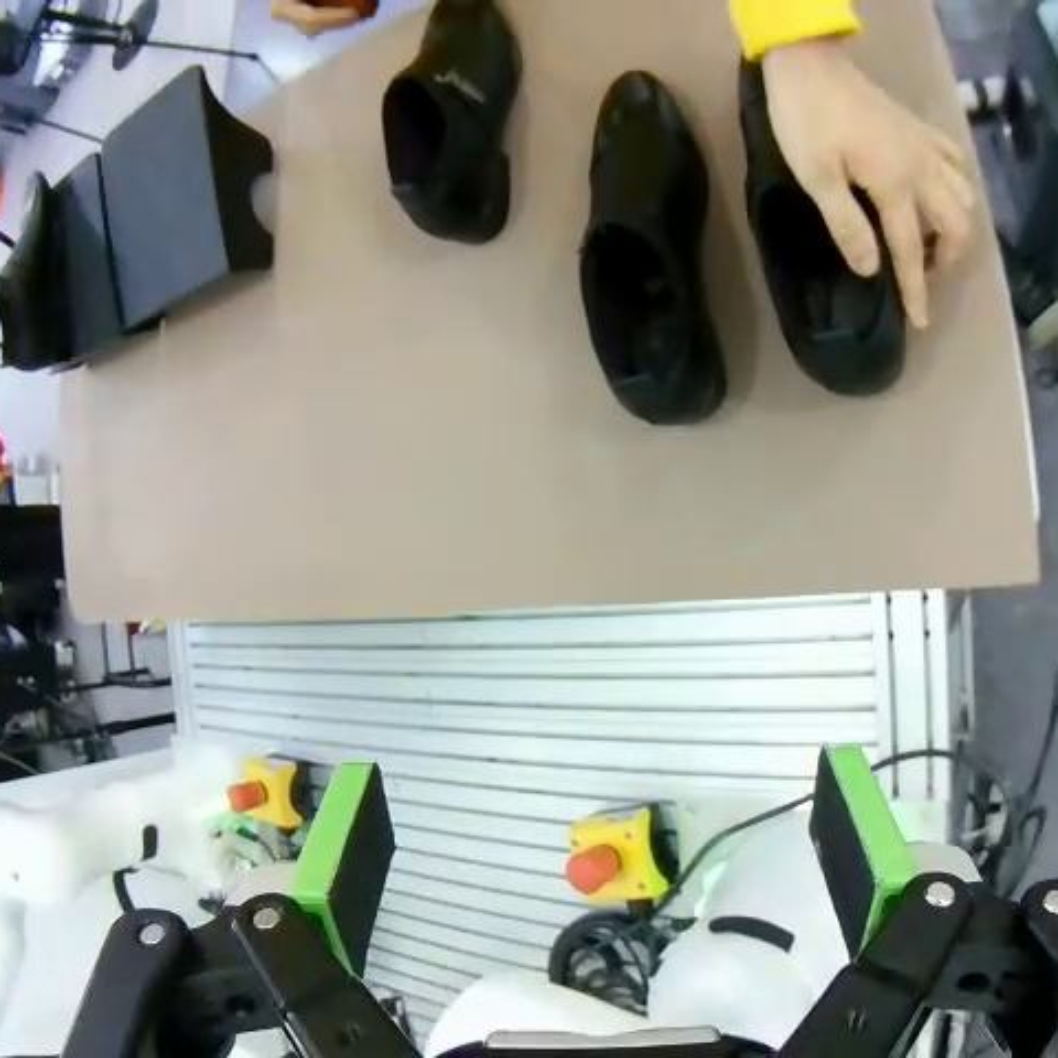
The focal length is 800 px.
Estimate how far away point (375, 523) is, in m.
0.700
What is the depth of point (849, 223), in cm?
39.3
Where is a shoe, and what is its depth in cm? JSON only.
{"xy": [649, 210], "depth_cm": 46.9}
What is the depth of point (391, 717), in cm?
88.8
